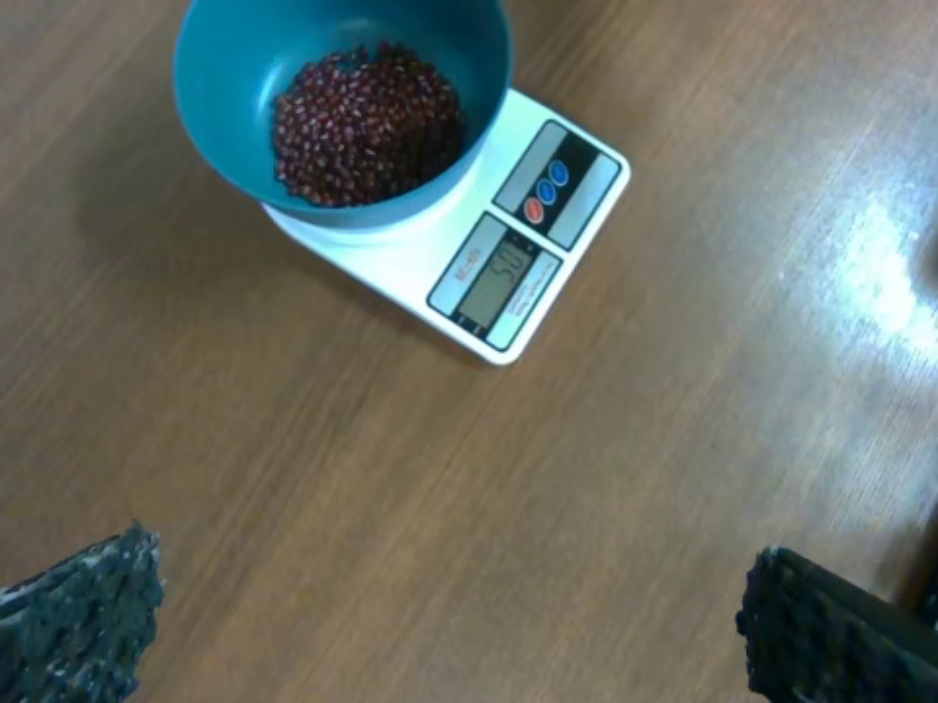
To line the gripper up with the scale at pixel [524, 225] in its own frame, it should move 3.7 centimetres to the right and 2.7 centimetres down.
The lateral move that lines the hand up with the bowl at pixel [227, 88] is 12.9 centimetres to the left.
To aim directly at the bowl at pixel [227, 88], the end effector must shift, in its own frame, up.
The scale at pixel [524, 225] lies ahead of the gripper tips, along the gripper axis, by 30.5 centimetres.
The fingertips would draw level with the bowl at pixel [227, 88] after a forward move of 30.4 centimetres.
